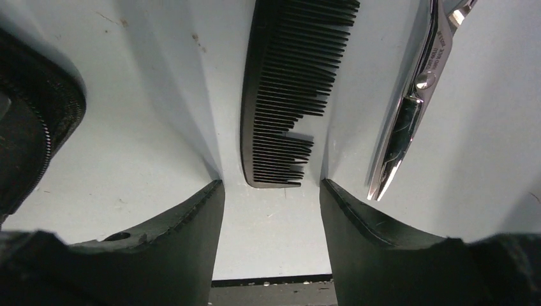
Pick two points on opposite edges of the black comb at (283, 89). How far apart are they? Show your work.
Physical size ≈ 3.5 cm
Endpoints: (243, 81), (325, 98)
Size in the image = √((325 − 243)² + (98 − 81)²) = 84 px
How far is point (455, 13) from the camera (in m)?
0.10
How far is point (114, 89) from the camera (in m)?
0.11
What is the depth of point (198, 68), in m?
0.11
